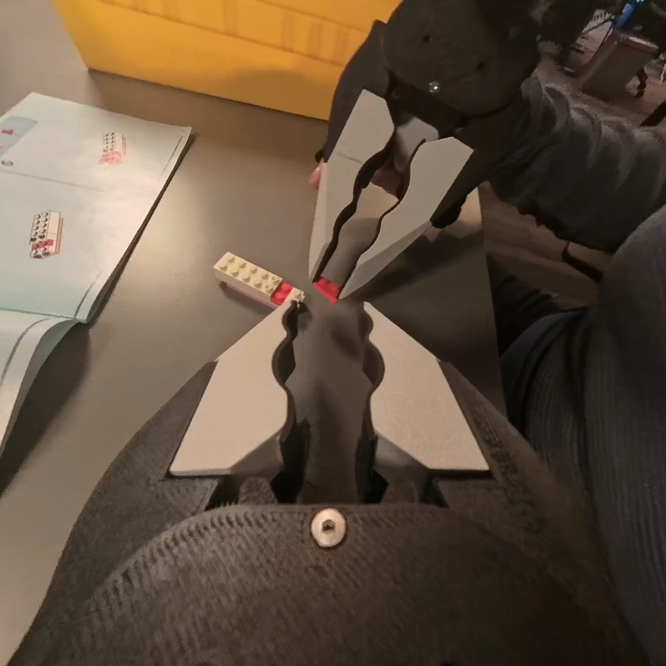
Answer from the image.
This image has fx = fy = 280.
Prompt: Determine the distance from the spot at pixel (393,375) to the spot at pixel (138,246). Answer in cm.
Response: 18.9

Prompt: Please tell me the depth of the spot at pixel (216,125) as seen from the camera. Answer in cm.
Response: 26.5

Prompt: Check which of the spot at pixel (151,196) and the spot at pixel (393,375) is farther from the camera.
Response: spot at pixel (151,196)

